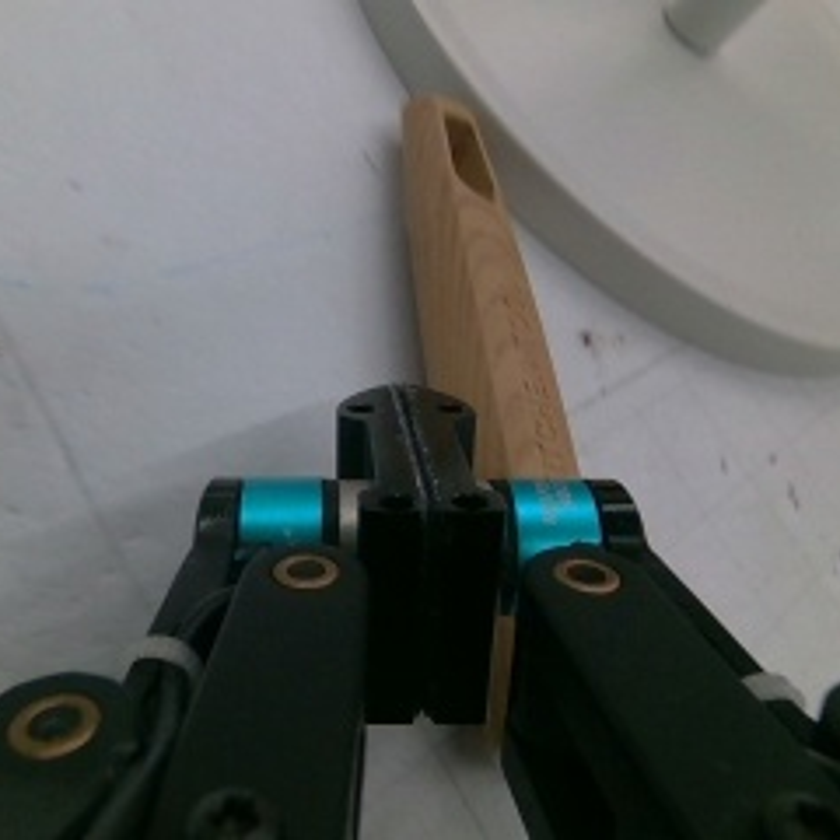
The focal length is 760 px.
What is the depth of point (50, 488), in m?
0.100
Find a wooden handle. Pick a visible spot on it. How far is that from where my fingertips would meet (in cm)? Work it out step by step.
Where the fingertips would meet: pixel (390, 470), depth ~ 11.4 cm
Wooden handle: pixel (488, 358), depth ~ 11.0 cm
Forward = object depth - fingertip depth = 11.0 - 11.4 = -0.4 cm
Right of the fingertips ~ 1.4 cm
Down from the fingertips ~ -1.6 cm
Straight-line distance = sqrt(forward**2 + right**2 + down**2) = sqrt((-0.4)**2 + 1.4**2 + (-1.6)**2) = 2.2 cm
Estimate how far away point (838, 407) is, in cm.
18.9
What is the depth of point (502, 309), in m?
0.118
